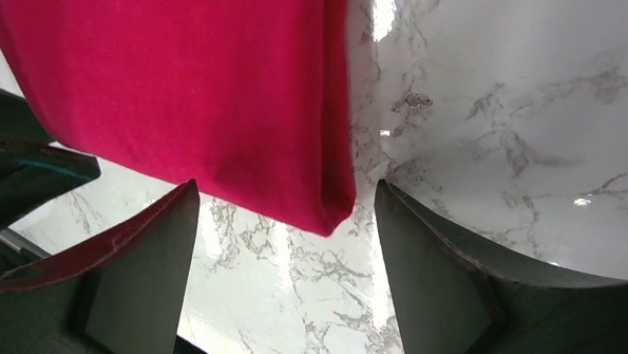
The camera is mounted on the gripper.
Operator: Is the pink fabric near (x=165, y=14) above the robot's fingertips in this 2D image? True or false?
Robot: True
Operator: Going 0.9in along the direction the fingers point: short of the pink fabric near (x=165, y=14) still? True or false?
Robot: True
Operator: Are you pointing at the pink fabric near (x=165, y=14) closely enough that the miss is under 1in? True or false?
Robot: False
